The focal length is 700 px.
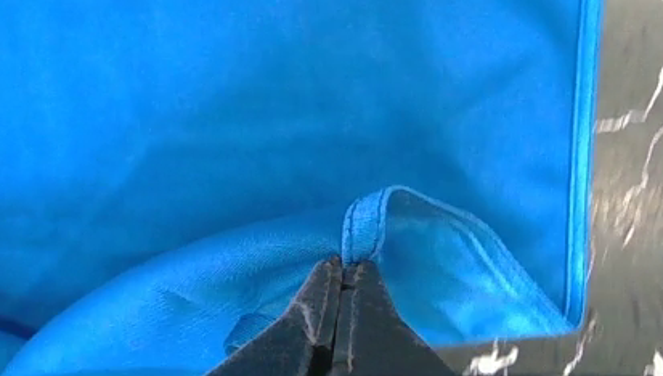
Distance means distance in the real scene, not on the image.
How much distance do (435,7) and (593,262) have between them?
0.131 meters

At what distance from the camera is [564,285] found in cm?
30.2

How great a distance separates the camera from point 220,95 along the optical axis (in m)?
0.305

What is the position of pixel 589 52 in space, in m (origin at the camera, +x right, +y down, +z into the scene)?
(0.103, -0.054, 0.270)

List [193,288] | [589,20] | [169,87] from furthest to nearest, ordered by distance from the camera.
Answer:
1. [169,87]
2. [193,288]
3. [589,20]

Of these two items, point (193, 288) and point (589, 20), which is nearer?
point (589, 20)

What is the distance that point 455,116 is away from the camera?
283mm

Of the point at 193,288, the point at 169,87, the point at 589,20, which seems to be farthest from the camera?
the point at 169,87

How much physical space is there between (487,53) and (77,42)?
0.176m

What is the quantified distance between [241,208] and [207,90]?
55 millimetres

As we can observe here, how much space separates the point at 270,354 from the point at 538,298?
0.747 feet

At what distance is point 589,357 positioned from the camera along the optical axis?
1.013 ft

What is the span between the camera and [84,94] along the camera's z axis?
1.043 feet

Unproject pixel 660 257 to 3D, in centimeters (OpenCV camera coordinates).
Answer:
(14.4, 3.0, 29.3)

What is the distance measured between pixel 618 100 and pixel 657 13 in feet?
0.119

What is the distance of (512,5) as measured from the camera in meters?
0.269

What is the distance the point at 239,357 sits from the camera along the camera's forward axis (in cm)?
9.2

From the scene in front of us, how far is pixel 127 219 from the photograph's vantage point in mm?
334

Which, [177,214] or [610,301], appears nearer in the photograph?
[610,301]

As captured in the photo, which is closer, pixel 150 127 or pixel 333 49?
pixel 333 49

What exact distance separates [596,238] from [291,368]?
0.794 feet

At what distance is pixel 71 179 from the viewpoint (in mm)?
334

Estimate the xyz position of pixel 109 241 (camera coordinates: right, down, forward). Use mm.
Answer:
(-105, 26, 339)
